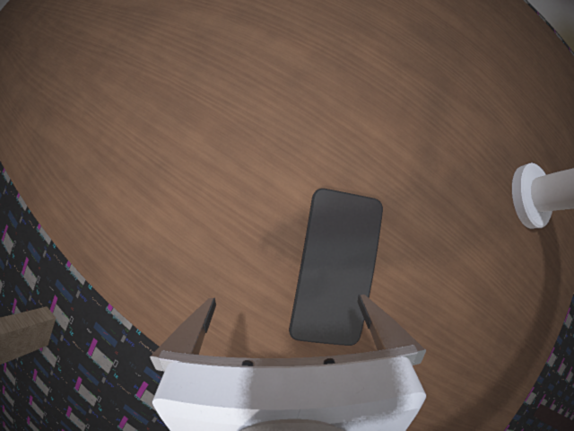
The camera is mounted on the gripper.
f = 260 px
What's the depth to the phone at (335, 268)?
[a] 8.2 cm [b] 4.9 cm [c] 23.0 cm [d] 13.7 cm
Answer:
[c]
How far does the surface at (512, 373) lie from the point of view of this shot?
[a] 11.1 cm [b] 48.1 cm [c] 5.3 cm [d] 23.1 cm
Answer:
[d]
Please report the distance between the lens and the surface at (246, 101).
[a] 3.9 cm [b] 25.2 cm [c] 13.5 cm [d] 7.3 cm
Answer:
[b]
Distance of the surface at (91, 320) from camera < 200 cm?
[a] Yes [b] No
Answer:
[a]
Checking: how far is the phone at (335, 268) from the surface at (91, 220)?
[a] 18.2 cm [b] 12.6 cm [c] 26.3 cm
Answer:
[c]
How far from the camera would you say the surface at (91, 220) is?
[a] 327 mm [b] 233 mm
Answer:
[b]
